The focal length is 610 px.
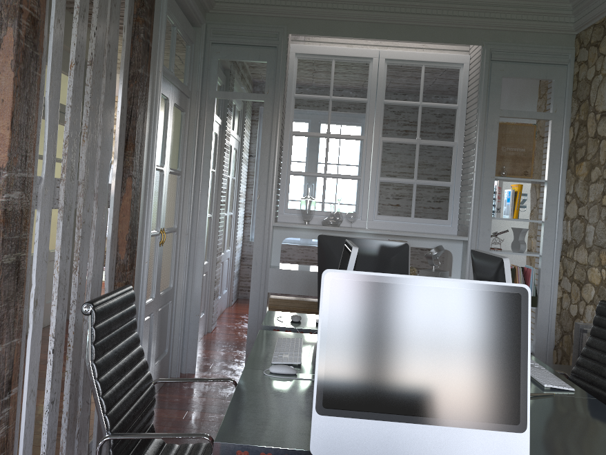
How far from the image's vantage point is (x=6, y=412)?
1.94 meters

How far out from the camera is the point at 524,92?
5761 millimetres

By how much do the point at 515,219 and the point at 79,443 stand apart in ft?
11.2

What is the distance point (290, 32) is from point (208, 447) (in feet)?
10.9

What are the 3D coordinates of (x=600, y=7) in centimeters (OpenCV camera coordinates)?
(199, -148, 411)

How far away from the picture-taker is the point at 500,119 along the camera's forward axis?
21.1 feet

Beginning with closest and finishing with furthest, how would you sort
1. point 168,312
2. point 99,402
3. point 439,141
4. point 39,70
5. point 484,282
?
point 484,282 → point 99,402 → point 39,70 → point 168,312 → point 439,141

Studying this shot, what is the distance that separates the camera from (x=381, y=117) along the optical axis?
16.4 feet

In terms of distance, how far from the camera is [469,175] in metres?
4.74

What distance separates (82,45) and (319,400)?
1.76 meters

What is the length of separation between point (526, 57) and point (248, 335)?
2.97 m

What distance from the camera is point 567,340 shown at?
4.47 metres

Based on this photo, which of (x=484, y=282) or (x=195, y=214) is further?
(x=195, y=214)

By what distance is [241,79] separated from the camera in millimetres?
4697

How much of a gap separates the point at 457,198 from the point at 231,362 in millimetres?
2310

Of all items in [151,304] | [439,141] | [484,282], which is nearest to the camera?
[484,282]

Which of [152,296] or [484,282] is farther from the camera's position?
[152,296]

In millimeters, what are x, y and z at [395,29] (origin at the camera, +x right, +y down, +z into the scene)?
(708, -1508, 4627)

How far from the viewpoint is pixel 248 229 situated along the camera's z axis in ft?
27.8

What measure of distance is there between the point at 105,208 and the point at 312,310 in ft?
7.22

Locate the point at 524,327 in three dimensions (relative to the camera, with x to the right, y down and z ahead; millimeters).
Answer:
(506, 227, 1422)

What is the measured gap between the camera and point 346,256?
2.50 m

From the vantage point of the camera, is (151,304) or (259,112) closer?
(151,304)
